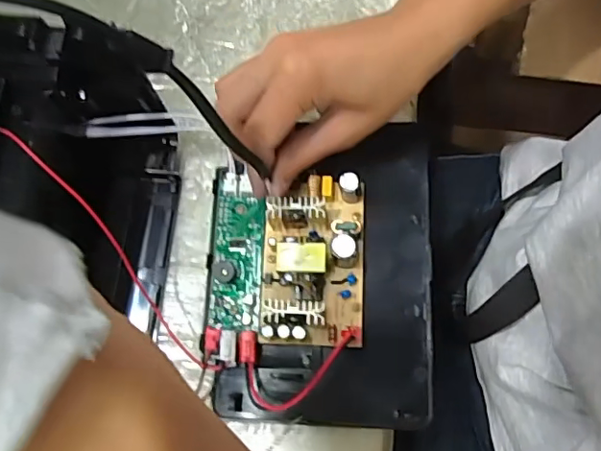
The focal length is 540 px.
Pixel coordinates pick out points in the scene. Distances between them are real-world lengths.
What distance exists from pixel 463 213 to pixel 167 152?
0.302 meters

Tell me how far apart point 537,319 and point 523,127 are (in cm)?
60.7

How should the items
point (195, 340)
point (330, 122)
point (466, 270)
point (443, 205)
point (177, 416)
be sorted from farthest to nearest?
point (443, 205)
point (466, 270)
point (195, 340)
point (330, 122)
point (177, 416)

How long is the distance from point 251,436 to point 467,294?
0.237 meters

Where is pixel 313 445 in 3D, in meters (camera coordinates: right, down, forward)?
(0.008, 0.132, 0.323)

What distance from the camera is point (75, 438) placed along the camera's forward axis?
0.092m

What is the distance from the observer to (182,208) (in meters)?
0.361

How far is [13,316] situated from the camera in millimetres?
81

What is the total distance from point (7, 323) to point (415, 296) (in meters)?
0.272

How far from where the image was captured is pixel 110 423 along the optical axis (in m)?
0.096

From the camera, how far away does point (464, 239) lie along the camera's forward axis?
1.688 ft

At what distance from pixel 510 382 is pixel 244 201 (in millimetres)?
245

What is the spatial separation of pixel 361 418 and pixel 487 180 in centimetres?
30.0

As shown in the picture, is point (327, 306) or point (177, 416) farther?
point (327, 306)

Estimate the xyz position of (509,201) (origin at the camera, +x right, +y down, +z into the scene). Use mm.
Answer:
(187, -22, 483)

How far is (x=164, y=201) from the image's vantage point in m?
0.358

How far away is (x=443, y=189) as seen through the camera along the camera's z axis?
0.557 m

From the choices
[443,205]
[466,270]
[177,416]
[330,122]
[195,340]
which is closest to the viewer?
[177,416]

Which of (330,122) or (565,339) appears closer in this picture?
(330,122)

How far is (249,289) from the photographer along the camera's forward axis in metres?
0.323

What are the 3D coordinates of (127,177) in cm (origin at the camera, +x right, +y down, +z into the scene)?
(-11.6, -3.2, 36.0)

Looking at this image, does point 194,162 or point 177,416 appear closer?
point 177,416

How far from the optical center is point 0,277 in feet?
0.266
